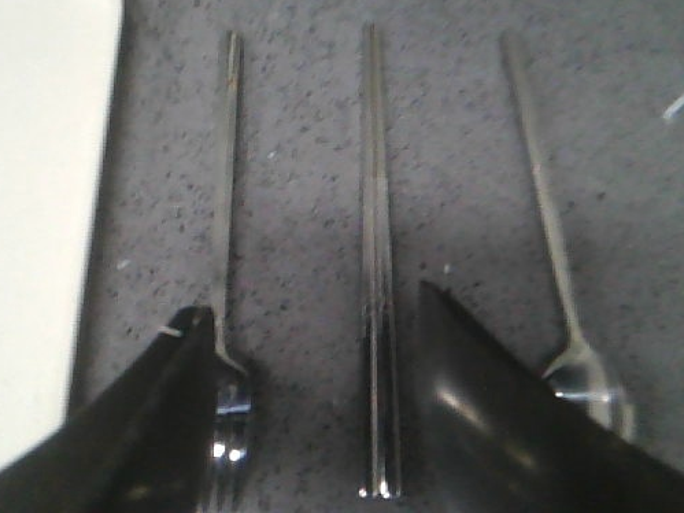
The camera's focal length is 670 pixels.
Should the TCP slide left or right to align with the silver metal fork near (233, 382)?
Left.
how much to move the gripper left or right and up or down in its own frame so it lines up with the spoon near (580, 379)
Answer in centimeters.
It's 9.5 cm to the right and 8.7 cm down.
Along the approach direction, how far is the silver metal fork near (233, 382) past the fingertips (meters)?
Roughly 0.088 m ahead of the tips.
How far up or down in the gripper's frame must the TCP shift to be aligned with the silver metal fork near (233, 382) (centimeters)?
The gripper should go 7.5 cm down.
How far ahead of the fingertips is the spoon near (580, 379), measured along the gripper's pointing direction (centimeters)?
Still 10.6 cm.
